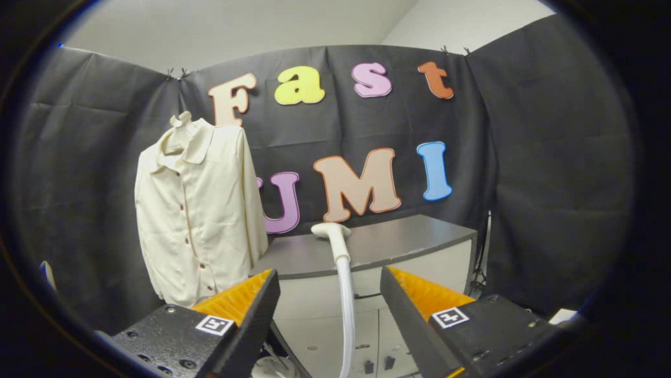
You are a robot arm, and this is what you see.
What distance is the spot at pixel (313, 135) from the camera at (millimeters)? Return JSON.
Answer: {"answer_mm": 850}
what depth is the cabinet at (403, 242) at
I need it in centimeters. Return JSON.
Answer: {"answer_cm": 46.1}
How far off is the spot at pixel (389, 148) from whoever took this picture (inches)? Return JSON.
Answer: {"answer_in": 33.8}
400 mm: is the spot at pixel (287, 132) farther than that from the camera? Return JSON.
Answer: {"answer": true}
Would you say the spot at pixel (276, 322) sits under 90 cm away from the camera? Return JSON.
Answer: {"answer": true}
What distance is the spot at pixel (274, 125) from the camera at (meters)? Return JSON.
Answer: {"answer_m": 0.844}
